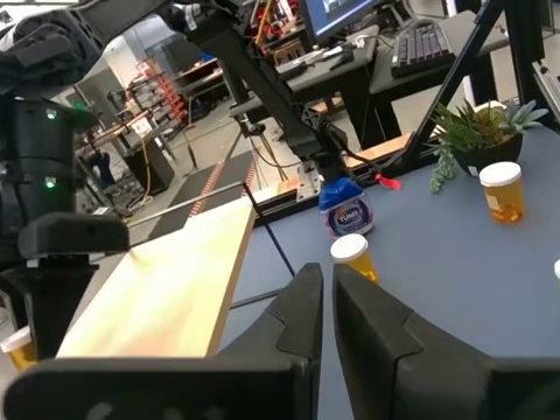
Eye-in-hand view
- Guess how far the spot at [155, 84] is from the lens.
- It's 415.0 cm away.
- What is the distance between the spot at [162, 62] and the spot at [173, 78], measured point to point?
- Roughly 19.2 cm.
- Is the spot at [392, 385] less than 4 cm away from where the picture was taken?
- nope
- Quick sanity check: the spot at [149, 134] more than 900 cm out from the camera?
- nope
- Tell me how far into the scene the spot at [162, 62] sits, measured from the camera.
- It's about 411.9 cm away.
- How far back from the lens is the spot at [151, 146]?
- Around 402.7 cm.
